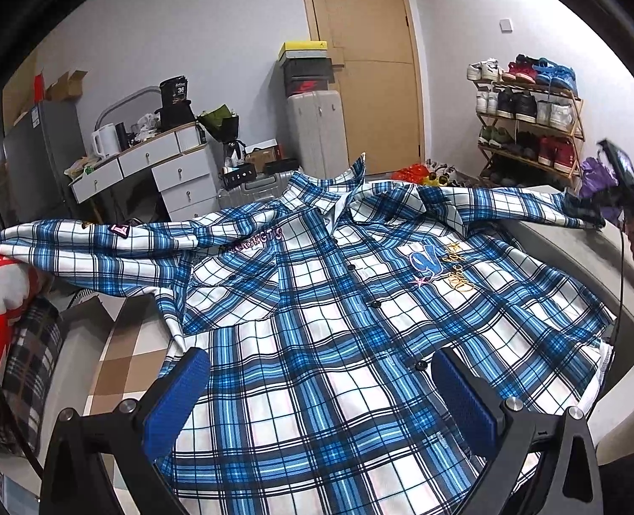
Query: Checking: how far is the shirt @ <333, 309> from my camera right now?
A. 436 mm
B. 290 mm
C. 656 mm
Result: B
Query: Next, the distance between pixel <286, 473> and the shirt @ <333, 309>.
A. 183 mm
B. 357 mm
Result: A
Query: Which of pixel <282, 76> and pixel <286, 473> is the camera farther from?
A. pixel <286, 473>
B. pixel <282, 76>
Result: B
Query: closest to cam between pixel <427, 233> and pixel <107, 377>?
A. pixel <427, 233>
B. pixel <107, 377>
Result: B
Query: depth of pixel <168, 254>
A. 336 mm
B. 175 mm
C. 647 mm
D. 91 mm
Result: A
